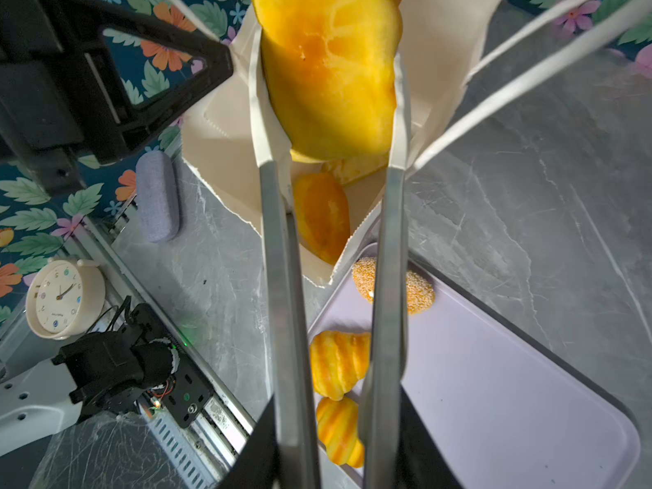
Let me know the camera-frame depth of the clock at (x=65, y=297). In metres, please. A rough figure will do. The depth is 0.48 metres.
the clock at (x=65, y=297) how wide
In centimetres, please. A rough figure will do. 14 centimetres wide.
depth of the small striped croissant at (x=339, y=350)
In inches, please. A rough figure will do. 14 inches or so.
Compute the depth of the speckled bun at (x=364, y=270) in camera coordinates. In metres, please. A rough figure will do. Around 0.37 metres.
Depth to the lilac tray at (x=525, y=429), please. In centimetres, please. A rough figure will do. The depth is 34 centimetres.
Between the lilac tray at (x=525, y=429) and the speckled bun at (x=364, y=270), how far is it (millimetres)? About 267 millimetres apart.
